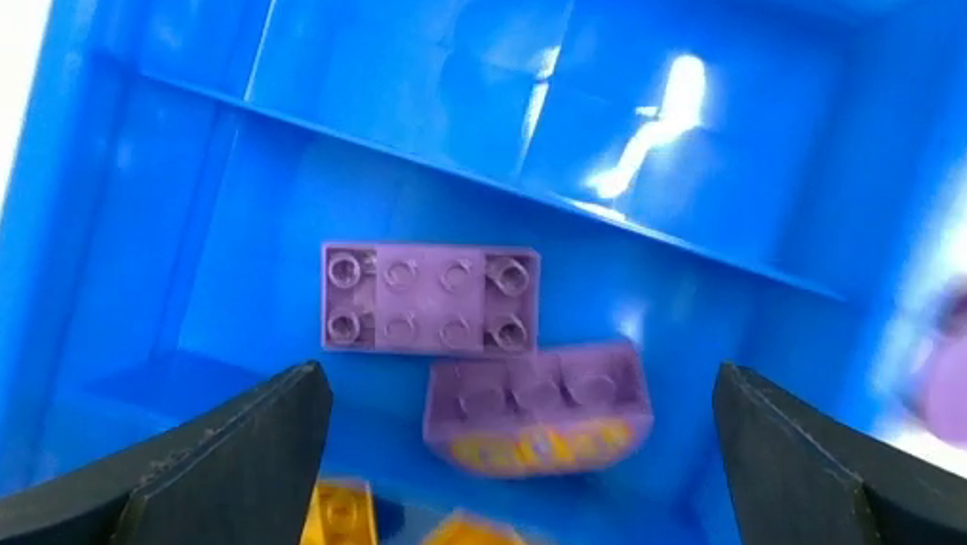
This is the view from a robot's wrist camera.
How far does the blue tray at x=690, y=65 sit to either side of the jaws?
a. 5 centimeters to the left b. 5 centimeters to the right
b. 5 centimeters to the right
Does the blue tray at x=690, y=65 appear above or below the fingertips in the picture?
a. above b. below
a. above
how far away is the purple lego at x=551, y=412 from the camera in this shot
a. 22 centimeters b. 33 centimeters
a. 22 centimeters
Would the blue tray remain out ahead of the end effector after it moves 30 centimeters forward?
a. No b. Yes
a. No
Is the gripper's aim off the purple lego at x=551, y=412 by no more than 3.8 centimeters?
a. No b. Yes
a. No
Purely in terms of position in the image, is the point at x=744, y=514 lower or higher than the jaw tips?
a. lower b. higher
a. lower
